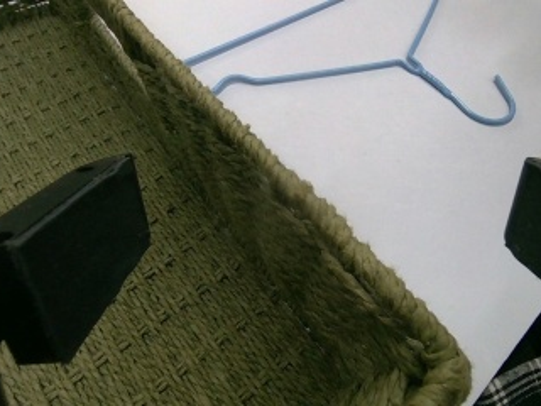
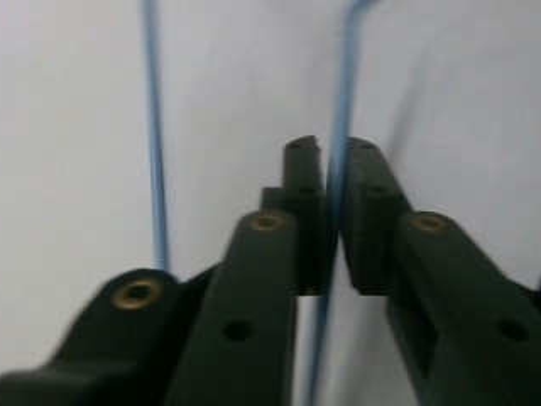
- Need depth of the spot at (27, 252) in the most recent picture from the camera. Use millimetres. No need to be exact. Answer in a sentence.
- From the lens, the spot at (27, 252) in the most recent picture is about 169 millimeters away.
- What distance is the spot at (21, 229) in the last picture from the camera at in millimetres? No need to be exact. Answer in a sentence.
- The depth of the spot at (21, 229) in the last picture is 175 millimeters.
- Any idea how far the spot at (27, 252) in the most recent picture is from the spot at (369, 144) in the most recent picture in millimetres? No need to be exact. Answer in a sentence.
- The estimated distance from the spot at (369, 144) in the most recent picture to the spot at (27, 252) in the most recent picture is 154 millimeters.
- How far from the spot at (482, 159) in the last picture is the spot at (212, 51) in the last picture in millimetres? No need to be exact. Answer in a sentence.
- The Euclidean distance from the spot at (212, 51) in the last picture to the spot at (482, 159) in the last picture measures 119 millimeters.
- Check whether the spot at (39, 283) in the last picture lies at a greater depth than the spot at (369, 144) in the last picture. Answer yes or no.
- Yes
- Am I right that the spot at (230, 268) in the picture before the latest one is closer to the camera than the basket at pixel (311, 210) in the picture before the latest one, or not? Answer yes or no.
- No
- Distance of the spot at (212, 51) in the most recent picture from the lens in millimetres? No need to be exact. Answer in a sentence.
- From where the picture was taken, the spot at (212, 51) in the most recent picture is about 163 millimeters away.
